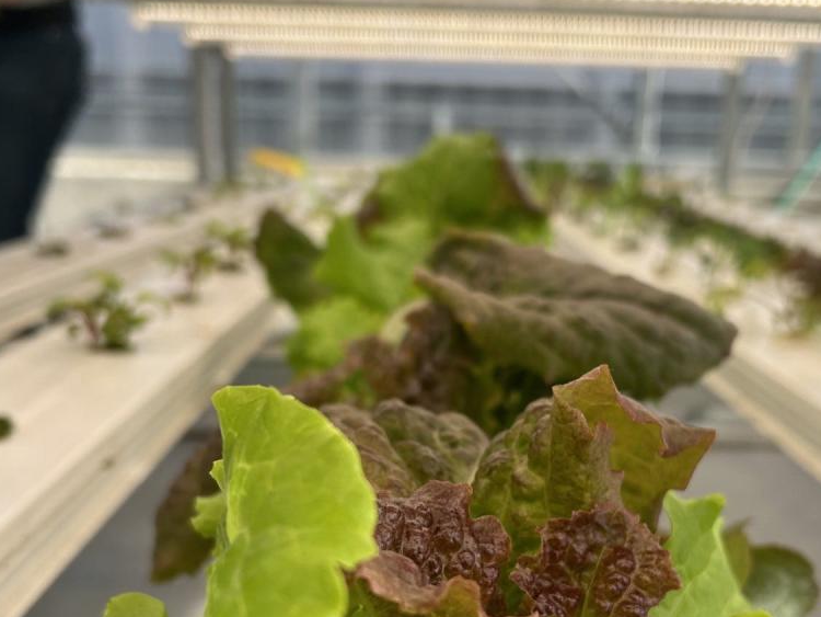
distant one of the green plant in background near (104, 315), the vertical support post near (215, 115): vertical support post
